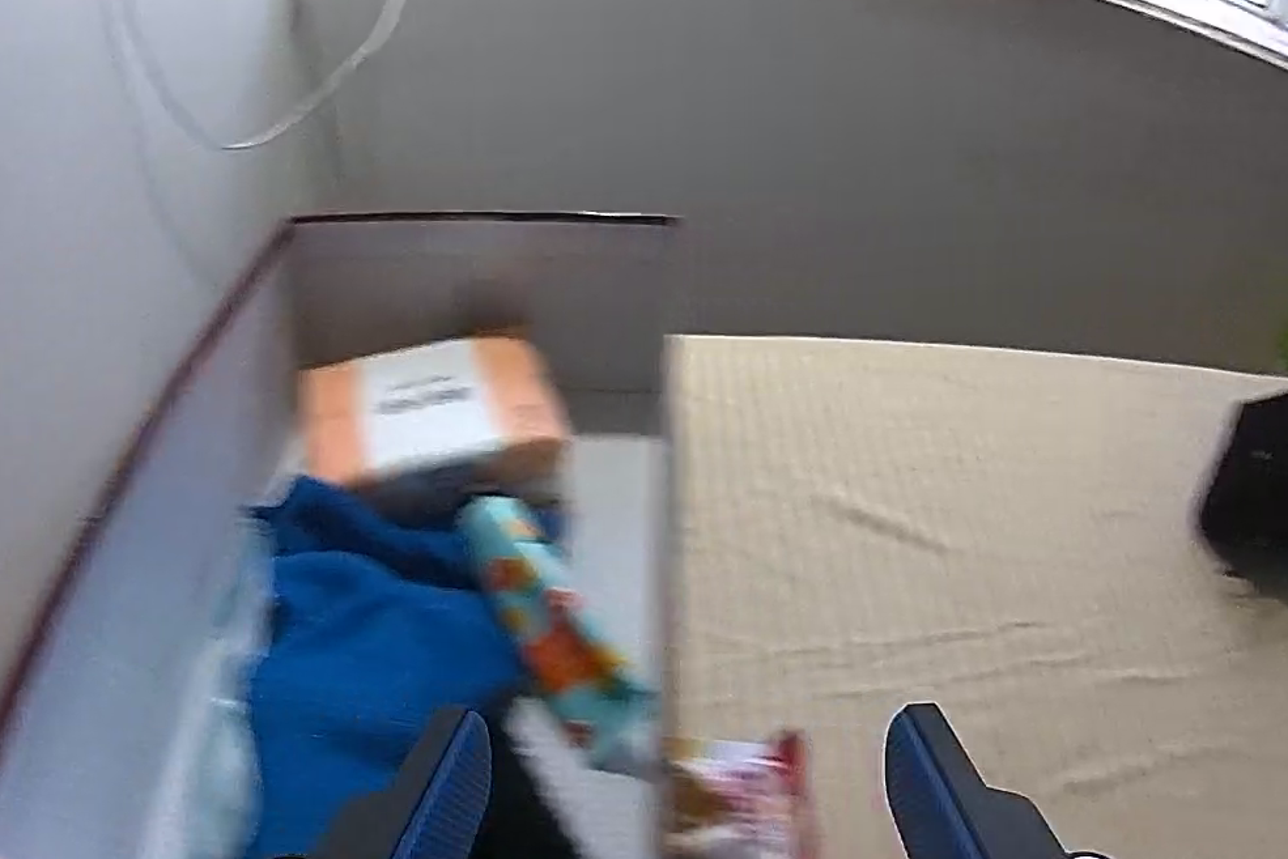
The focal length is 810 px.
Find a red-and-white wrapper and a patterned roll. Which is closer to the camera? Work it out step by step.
Red-and-white wrapper: pixel (755, 819), depth ≈ 24.5 cm
Patterned roll: pixel (560, 649), depth ≈ 27.4 cm
Compare the depths: 24.5 < 27.4
Answer: red-and-white wrapper
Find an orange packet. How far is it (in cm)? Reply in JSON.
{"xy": [429, 413], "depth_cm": 31.7}
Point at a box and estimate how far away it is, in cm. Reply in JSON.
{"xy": [89, 662], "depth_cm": 19.6}
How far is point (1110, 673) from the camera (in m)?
0.31
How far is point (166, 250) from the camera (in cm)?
40.9
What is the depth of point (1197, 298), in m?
0.77
